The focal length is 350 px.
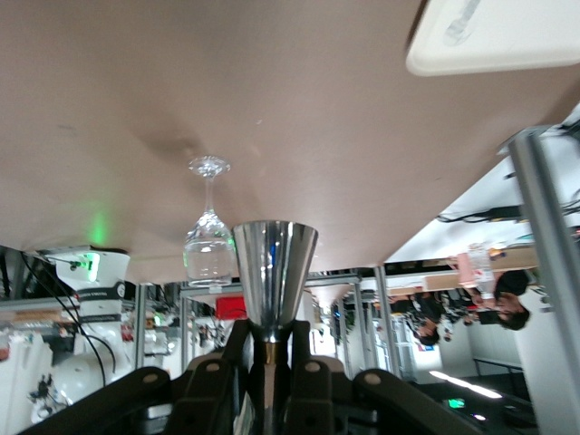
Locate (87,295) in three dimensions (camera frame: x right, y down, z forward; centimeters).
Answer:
(-59.4, 21.6, 100.8)

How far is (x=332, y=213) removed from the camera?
892 mm

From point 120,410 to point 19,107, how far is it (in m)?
0.448

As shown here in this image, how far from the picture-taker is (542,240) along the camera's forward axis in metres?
0.518

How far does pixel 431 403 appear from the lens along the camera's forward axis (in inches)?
3.88

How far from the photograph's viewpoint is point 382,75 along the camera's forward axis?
1.326ft

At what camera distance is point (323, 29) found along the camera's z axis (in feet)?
1.093

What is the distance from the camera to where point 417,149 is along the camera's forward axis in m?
0.588

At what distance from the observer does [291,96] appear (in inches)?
16.84

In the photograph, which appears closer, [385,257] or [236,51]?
[236,51]

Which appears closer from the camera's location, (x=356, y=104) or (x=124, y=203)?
(x=356, y=104)

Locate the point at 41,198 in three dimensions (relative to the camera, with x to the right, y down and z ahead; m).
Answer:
(-0.475, -0.042, 0.656)

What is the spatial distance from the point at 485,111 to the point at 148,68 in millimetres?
442

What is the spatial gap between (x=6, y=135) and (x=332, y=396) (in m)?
0.547

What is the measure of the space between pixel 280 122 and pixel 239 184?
215mm

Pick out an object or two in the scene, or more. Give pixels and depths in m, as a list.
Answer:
- shiny metal jigger [275, 270]: 0.145 m

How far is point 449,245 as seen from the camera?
1453mm

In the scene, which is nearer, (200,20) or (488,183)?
(200,20)
